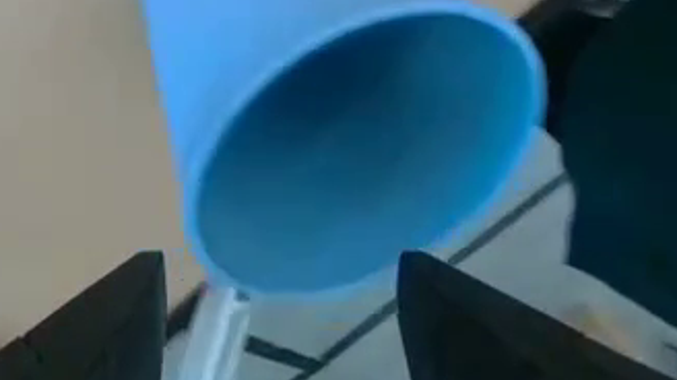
[request] which one closer to camera, the surface at (327, 176) or the surface at (267, 3)?
[reply] surface at (267, 3)
[request] which one closer to camera, the cup at (325, 122) or the surface at (58, 104)?
[reply] cup at (325, 122)
[request] which one closer to camera, the surface at (244, 321) or the surface at (380, 135)?
[reply] surface at (380, 135)
[request] which one closer to camera, the surface at (271, 13) or the surface at (393, 184)?
[reply] surface at (271, 13)
